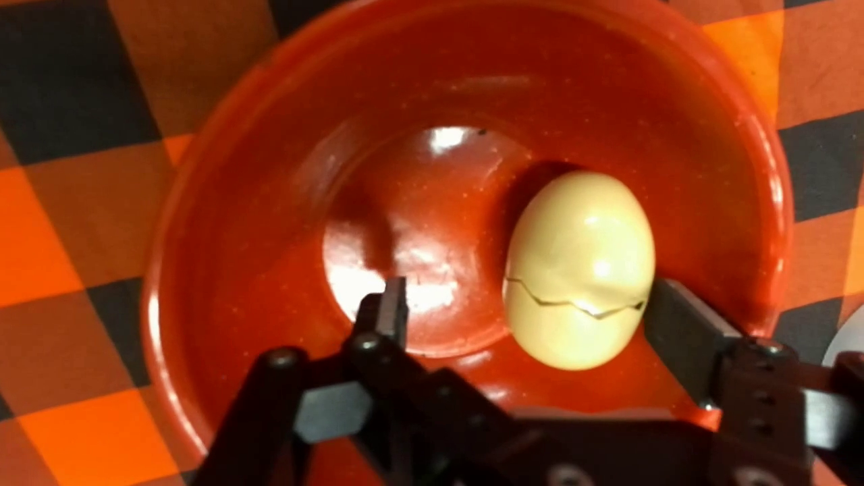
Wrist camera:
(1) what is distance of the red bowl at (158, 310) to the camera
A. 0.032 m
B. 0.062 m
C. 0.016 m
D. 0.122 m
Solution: D
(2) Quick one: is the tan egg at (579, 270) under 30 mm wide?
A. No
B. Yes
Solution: A
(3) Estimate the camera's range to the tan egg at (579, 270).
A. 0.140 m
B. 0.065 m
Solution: A
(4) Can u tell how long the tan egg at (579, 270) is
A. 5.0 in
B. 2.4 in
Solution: B
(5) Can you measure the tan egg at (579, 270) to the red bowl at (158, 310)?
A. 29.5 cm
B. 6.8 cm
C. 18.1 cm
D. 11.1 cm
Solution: D
